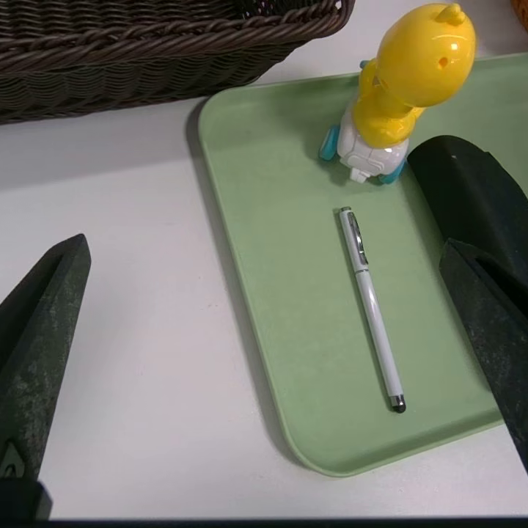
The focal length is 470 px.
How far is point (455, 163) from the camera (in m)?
0.318
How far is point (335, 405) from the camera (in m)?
0.291
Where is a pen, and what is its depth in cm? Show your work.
Location: (371, 308)
Edges: (344, 206), (400, 412)
Size in pixels = sqrt((400 - 344)**2 + (412 - 206)**2) = 213 px
Actual size ~ 13.9 cm
Distance = focal length * actual size / size in pixels = 470 * 13.9 / 213 = 30.7 cm
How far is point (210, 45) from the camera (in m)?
0.246
